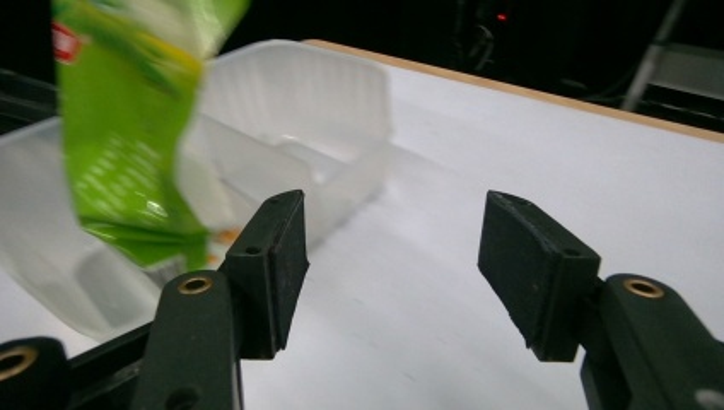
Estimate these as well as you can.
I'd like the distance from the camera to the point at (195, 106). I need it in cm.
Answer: 14
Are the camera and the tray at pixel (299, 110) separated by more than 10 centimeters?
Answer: yes
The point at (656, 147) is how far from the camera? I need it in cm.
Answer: 33
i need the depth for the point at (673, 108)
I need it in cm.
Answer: 139
